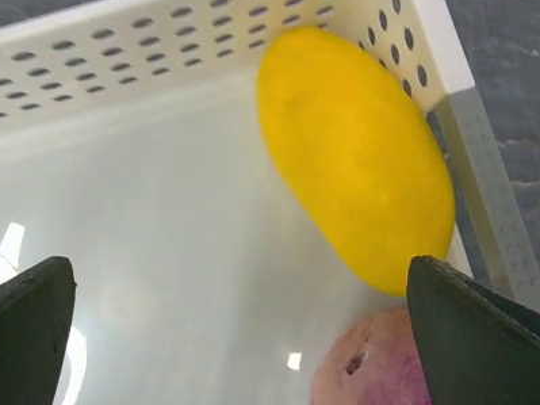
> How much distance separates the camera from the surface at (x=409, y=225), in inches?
7.7 inches.
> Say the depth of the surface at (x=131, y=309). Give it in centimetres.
It's 26.6 centimetres away.
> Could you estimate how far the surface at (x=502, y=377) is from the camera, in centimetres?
Maybe 9.6 centimetres.
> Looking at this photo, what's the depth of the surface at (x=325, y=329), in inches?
I'd say 10.6 inches.
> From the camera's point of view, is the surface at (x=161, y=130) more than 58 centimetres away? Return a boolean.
False
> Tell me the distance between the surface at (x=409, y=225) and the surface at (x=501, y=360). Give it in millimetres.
It comes to 101 millimetres.
